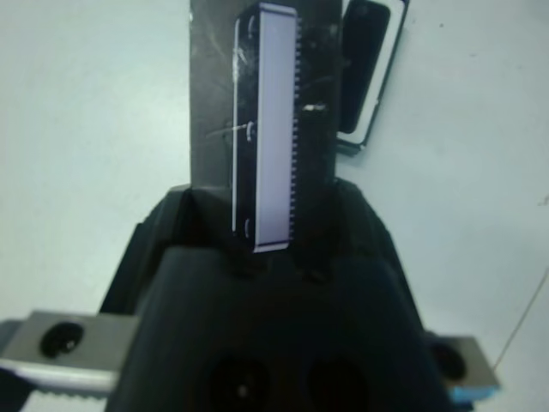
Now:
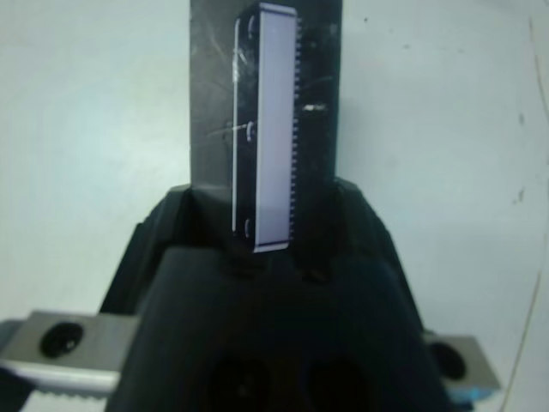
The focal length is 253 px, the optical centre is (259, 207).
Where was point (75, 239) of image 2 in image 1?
[171, 166]
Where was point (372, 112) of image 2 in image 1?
[432, 105]
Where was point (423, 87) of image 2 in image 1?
[481, 91]
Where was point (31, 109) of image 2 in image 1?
[150, 56]
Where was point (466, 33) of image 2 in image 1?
[527, 53]
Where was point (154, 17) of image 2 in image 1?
out of view
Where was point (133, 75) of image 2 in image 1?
hidden
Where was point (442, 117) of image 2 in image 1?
[492, 120]
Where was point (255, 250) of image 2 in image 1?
moved
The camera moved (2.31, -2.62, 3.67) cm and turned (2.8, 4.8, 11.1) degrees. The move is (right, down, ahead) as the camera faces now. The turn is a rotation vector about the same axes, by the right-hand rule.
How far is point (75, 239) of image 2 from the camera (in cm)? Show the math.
Match in image 1: (171, 166)
Lens distortion: small
Without the rotation = (171, 166) rotated by (-2.8, -4.8, -11.1) degrees = (142, 198)
Parallax in x = 142 - 75 = 67 px
Pixels from centre = 142 - 259 = -117 px
Depth = (focal length * move right - pixels from centre * move ahead) / parallax = (253 * 2.31 - (-117) * 3.67) / 67 = (584.43 - (-429.39)) / 67 = 1013.82 / 67 = 15.1 cm
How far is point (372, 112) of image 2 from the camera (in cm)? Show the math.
Match in image 1: (432, 105)
Lens distortion: small
Without the rotation = (432, 105) rotated by (-2.8, -4.8, -11.1) degrees = (380, 96)
Parallax in y = 96 - 112 = -16 px
Pixels from centre = 96 - 207 = -111 px
Depth = (focal length * move down - pixels from centre * move ahead) / parallax = (253 * (-2.62) - (-111) * 3.67) / (-16) = (-662.86 - (-407.37)) / (-16) = -255.49 / (-16) = 16.0 cm
